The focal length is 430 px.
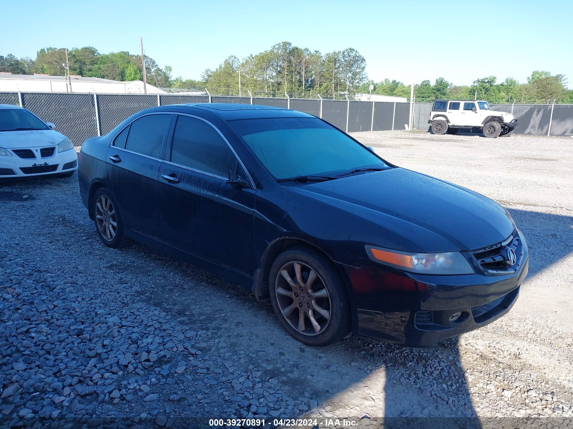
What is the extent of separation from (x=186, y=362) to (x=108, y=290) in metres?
1.47

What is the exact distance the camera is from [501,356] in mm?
3107

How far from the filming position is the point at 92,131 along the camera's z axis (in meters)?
15.9

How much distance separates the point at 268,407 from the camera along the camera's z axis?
100 inches

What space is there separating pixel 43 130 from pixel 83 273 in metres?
6.23

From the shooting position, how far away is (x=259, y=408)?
2531 mm

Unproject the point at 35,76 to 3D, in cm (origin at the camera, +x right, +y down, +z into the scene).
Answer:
(-3545, -1951, 6128)

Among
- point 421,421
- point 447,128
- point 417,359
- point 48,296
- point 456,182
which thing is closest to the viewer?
point 421,421

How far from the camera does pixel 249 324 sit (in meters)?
3.47

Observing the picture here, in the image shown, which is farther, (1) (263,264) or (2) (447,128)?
(2) (447,128)

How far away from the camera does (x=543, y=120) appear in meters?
27.3

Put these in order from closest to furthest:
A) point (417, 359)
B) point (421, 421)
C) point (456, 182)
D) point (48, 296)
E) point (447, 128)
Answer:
point (421, 421) → point (417, 359) → point (48, 296) → point (456, 182) → point (447, 128)

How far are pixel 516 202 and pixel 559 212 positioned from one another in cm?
81

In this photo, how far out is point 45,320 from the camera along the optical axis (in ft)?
11.4

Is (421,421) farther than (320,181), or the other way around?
(320,181)

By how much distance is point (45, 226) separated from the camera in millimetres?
6020

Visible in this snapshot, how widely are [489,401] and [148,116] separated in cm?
396

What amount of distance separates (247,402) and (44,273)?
2887 mm

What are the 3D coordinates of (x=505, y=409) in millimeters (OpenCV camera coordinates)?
(1301, 1157, 2578)

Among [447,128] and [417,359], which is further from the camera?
[447,128]

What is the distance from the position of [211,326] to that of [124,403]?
3.20ft

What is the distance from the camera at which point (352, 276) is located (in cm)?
278

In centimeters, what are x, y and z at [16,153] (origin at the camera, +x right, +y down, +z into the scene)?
(-512, -115, 822)
